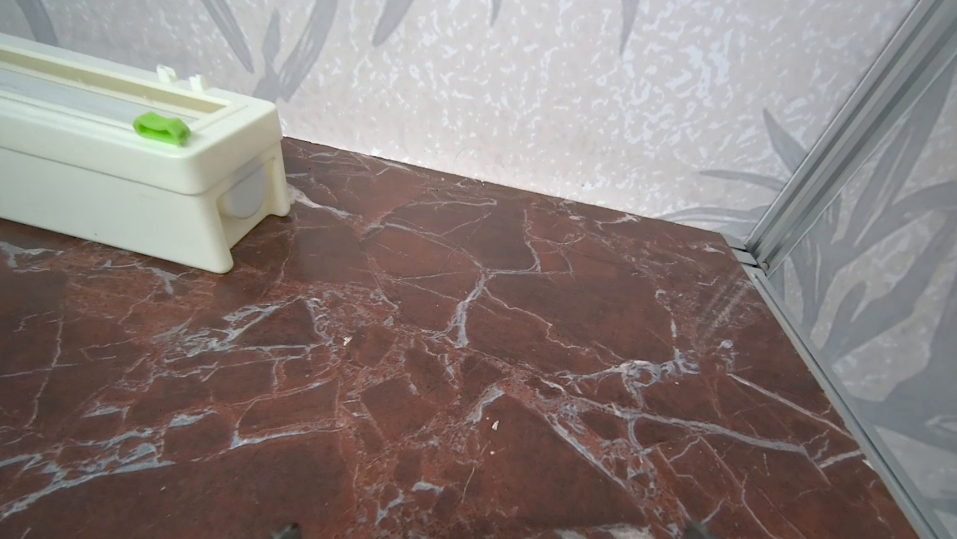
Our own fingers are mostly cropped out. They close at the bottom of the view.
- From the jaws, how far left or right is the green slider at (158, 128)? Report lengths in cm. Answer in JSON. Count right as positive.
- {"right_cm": -17.0}
